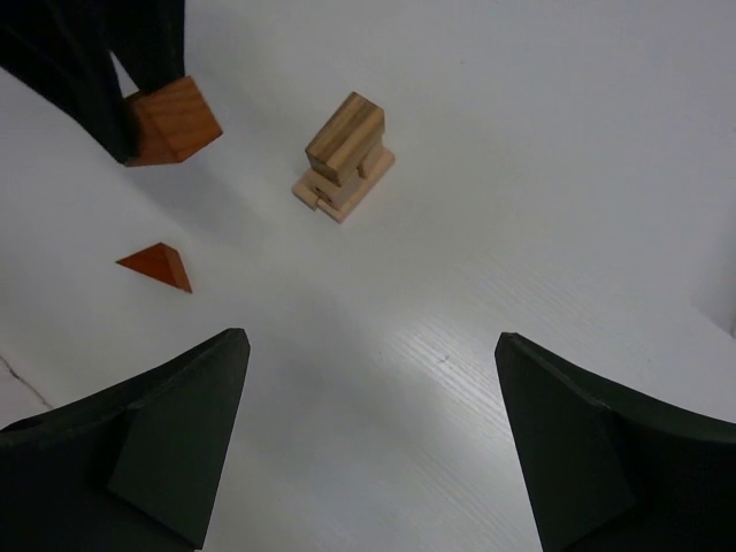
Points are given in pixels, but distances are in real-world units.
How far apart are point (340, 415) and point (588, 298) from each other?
221 mm

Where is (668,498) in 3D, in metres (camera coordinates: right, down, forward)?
(0.041, 0.030, 0.063)

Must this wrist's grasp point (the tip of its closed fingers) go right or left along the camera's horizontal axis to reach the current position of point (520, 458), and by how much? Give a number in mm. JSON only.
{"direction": "right", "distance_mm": 44}

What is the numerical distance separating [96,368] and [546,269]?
0.385 m

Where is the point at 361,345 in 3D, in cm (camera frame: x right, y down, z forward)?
(-1.2, 5.2, 36.9)

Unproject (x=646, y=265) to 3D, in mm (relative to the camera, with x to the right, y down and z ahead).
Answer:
(223, -13, 369)

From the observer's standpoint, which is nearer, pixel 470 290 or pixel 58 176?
pixel 470 290

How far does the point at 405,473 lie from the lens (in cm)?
34.7

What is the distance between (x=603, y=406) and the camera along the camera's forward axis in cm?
8.5

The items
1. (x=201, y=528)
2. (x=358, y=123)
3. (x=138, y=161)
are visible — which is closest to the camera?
(x=201, y=528)

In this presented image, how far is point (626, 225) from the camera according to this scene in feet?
1.236

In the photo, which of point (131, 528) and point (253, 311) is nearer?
point (131, 528)

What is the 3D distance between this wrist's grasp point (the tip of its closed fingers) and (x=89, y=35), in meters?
0.169

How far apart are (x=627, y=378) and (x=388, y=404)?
189mm

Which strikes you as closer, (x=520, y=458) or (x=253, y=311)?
(x=520, y=458)

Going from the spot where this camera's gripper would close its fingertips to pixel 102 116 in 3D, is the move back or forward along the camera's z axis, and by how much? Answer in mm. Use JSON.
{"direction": "forward", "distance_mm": 58}

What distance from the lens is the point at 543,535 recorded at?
0.110 m

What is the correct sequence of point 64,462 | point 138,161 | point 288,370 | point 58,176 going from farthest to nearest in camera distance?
point 58,176
point 288,370
point 138,161
point 64,462

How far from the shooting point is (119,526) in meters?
0.077

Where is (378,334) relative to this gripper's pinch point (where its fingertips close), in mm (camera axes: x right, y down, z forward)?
(5, 21, 221)

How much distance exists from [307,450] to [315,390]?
46mm

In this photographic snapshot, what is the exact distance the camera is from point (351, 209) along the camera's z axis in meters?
0.388

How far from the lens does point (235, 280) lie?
1.264ft

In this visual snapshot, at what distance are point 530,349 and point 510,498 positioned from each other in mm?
266

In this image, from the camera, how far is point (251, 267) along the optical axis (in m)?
0.387

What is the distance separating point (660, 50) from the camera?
0.407 metres

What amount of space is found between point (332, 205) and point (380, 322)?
104 mm
